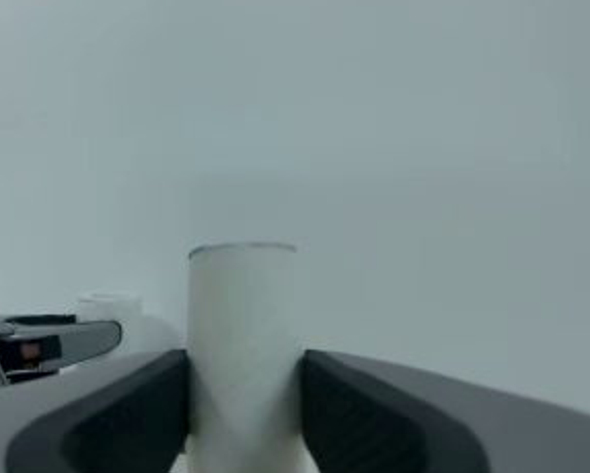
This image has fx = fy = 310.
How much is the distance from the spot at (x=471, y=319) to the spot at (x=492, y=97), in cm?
25.7 centimetres
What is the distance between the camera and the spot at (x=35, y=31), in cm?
35.8 centimetres
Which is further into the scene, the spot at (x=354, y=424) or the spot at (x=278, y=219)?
the spot at (x=278, y=219)
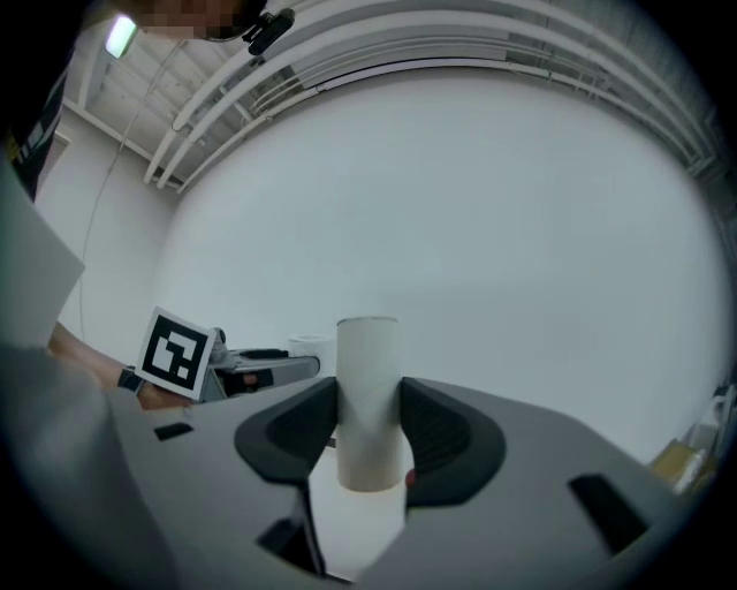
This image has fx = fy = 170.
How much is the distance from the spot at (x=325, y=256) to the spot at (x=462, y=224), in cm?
32.5 centimetres
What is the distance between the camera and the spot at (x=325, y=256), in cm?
41.6 centimetres
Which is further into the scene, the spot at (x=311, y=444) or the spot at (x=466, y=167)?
the spot at (x=466, y=167)
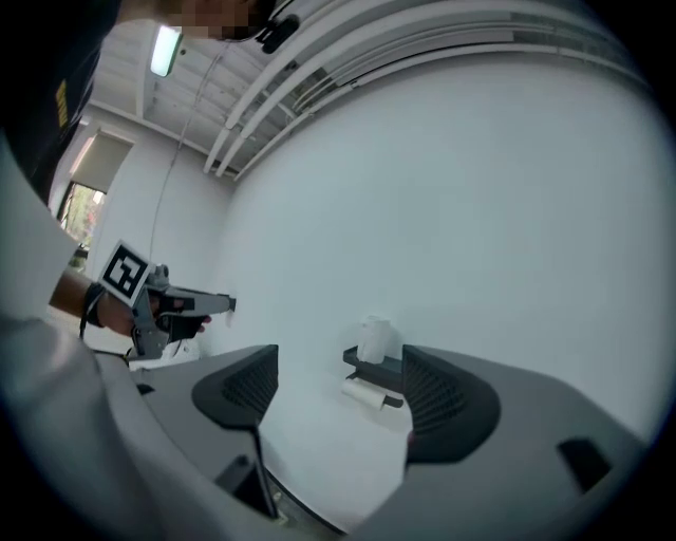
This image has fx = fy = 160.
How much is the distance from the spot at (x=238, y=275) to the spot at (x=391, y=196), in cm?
106.5 centimetres
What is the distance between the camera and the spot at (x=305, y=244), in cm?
62.8 centimetres
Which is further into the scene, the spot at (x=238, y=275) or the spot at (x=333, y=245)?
the spot at (x=238, y=275)
